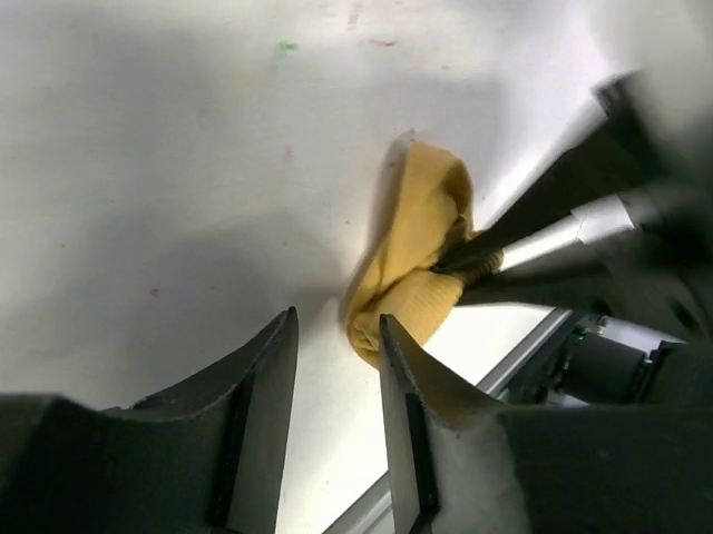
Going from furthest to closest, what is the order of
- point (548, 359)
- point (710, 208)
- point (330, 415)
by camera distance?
point (548, 359) > point (330, 415) > point (710, 208)

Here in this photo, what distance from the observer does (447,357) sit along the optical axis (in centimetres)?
25.8

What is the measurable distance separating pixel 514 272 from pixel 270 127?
0.336 ft

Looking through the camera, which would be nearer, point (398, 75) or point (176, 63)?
point (176, 63)

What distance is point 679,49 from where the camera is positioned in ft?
0.256

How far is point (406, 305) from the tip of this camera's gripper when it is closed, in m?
0.033

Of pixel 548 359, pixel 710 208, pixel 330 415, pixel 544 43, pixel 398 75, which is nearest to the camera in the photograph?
pixel 710 208

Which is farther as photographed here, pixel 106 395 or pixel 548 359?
pixel 548 359

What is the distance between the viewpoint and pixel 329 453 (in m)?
0.200

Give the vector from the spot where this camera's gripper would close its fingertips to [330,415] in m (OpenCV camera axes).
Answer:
(-0.005, 0.047, 0.042)

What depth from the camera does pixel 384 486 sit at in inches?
9.77

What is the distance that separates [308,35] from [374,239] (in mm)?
79

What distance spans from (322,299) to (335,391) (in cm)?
4.7

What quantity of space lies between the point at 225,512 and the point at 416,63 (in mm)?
159

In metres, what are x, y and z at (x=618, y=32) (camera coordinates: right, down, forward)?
(0.189, -0.170, 0.308)

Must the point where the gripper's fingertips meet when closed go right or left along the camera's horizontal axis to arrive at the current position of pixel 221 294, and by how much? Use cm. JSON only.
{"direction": "left", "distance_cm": 3.5}

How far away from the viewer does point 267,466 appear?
0.330ft

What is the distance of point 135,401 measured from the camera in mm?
124

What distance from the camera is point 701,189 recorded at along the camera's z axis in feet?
0.281

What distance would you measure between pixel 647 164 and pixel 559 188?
3.4 cm

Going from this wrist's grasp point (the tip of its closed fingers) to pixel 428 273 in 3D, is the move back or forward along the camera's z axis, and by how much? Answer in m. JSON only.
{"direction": "forward", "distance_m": 0.030}

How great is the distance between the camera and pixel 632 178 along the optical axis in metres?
0.090

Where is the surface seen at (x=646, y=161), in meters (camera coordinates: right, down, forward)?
(0.057, -0.021, 0.085)

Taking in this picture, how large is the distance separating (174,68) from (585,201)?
0.358 ft

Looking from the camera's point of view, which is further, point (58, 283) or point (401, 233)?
point (401, 233)

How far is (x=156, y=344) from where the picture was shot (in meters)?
0.123

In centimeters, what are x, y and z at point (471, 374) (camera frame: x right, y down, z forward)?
(7.9, 7.0, 29.3)
